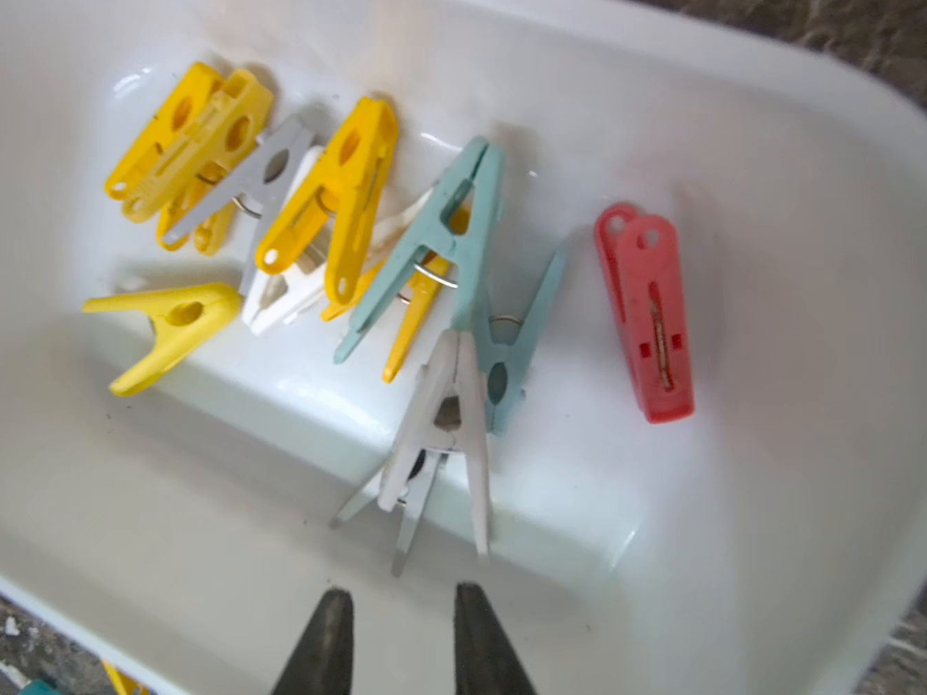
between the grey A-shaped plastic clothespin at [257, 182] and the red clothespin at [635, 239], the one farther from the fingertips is the grey A-shaped plastic clothespin.
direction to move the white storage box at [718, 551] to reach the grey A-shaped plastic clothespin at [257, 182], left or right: left
